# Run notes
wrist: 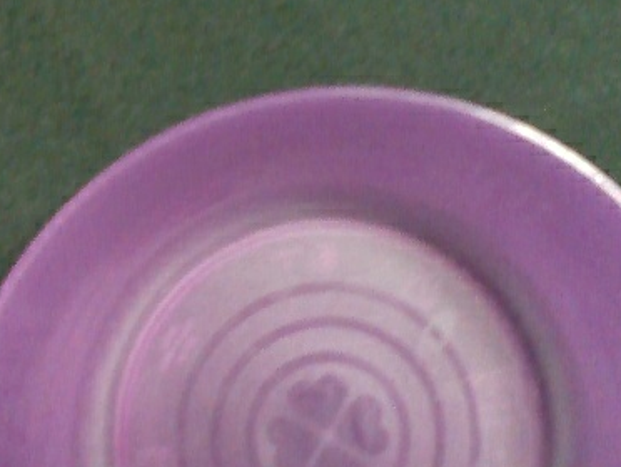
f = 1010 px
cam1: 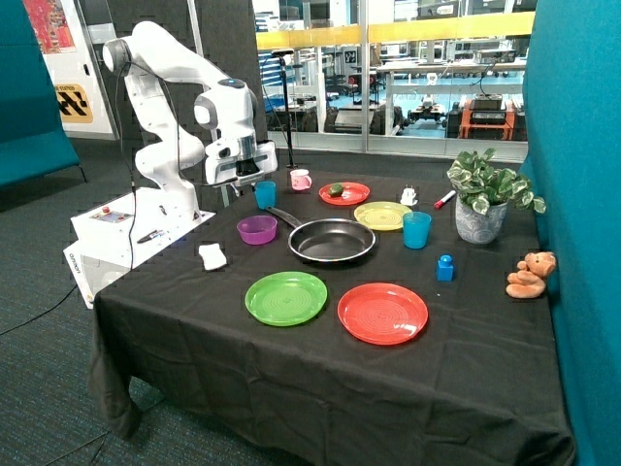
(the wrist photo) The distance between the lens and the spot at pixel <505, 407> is 19.5 centimeters.
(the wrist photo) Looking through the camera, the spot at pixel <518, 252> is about 18.6 centimeters away.
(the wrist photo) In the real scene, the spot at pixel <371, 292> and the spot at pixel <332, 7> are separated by 5.6 centimeters, point to point.
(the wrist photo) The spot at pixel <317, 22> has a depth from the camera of 19.9 centimeters.
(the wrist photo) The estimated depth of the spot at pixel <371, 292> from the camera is 19.5 centimeters.
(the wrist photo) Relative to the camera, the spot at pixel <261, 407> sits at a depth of 19.4 centimeters.
